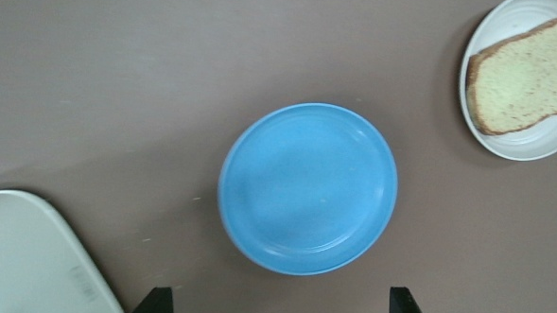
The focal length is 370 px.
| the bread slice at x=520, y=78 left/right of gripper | right |
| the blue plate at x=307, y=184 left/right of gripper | right |
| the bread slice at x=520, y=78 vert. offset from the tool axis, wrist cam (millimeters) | up 130 |
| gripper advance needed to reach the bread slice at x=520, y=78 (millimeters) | 285 |
